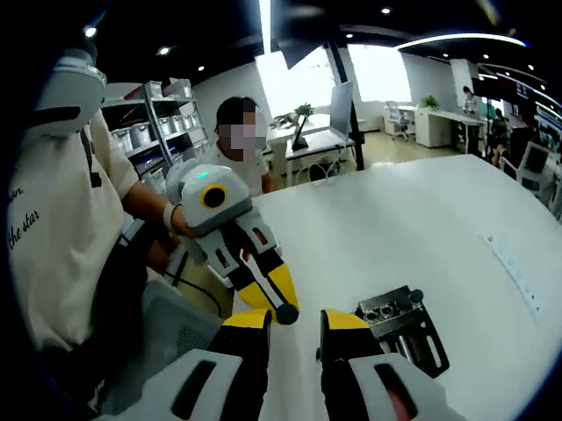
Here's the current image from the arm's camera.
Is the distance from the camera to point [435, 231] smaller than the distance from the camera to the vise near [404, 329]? No
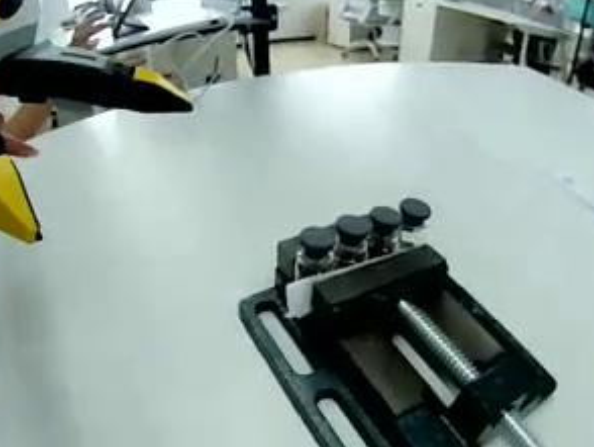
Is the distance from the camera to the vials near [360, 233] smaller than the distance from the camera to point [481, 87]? Yes
